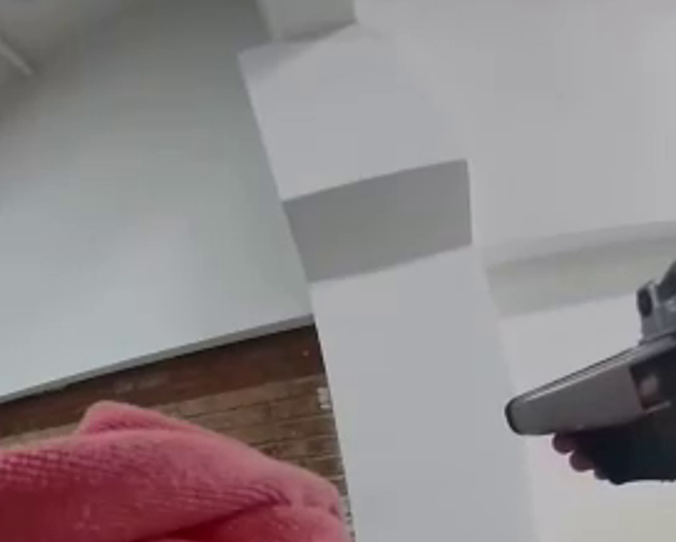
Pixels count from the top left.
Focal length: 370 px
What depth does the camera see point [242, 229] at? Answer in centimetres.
Its depth is about 103 centimetres.
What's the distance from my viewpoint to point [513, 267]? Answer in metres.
It's about 1.09 metres away.
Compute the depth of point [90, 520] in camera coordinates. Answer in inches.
Depth: 2 inches.
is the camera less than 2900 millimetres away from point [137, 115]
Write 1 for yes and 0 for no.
1
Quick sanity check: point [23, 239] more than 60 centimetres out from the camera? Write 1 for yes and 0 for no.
1
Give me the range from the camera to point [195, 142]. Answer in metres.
1.16 metres, roughly.
